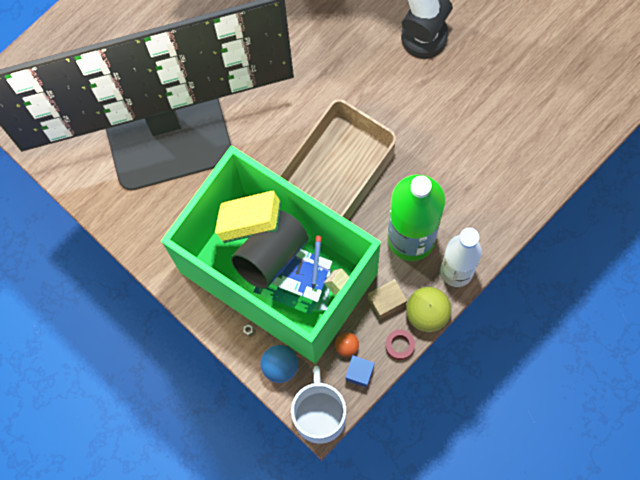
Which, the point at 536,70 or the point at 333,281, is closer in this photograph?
the point at 333,281

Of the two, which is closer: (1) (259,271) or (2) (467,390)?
(1) (259,271)

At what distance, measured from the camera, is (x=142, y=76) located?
1912mm

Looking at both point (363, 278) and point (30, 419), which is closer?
point (363, 278)

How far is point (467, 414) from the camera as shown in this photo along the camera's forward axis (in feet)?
8.68

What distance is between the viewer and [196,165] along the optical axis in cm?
217.1

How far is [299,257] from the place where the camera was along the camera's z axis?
79.61 inches

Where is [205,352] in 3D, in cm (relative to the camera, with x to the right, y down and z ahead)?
(-26.5, 26.0, 269.8)

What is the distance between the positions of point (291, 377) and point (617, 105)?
31.45 inches

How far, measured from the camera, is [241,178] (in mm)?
2078

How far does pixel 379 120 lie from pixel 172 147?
392 millimetres

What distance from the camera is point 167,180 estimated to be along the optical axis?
2170 millimetres

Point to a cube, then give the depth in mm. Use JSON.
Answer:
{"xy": [336, 281], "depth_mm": 1992}

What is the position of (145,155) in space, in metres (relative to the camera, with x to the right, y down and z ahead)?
(-0.326, -0.158, 2.179)

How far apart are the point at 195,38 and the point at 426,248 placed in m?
0.56

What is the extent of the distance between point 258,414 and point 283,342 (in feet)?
2.00

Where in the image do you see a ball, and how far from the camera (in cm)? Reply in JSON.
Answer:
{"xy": [279, 363], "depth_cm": 201.2}

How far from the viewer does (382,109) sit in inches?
86.69

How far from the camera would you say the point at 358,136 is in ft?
7.17
